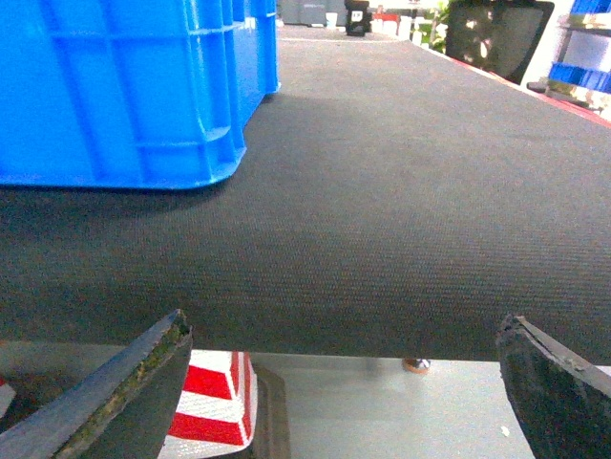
Lining up the fingers on the box seen at (125, 86) means moving them 103 millimeters left and 40 millimeters up.
The camera is separated from the box seen at (125, 86) by 187 millimeters.
